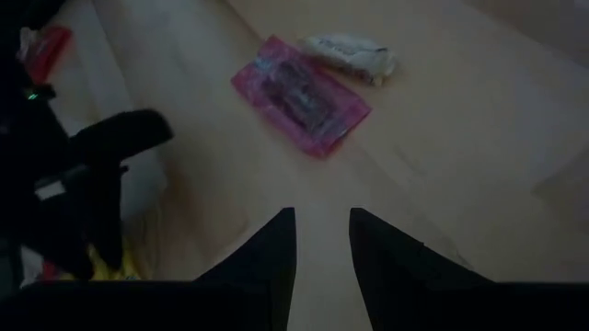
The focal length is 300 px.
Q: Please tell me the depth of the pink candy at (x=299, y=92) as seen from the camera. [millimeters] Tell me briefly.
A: In this image, the depth of the pink candy at (x=299, y=92) is roughly 220 mm.
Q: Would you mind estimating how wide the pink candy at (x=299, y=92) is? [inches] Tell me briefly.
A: Measured across, the pink candy at (x=299, y=92) comes to 2.1 in.
